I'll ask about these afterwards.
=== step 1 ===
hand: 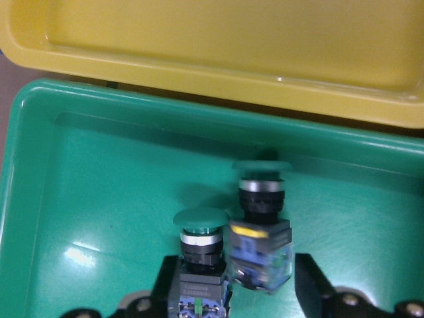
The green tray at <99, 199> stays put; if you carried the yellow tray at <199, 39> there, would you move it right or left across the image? Left.
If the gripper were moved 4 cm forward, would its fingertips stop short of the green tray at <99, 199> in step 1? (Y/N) Y.
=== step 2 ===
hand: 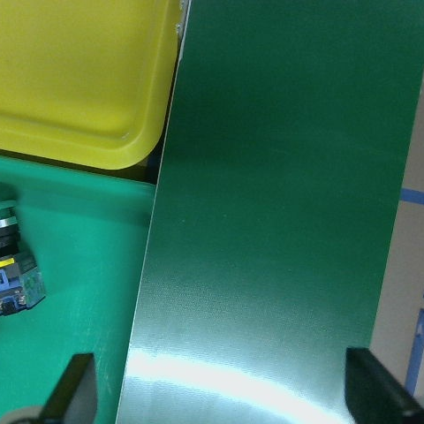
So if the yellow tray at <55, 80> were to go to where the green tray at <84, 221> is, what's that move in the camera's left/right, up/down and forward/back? Right by 2.1 cm, down by 10.7 cm, forward by 0.5 cm.
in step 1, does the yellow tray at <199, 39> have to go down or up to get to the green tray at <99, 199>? Down.
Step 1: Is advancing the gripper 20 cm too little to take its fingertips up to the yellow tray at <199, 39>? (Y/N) N.
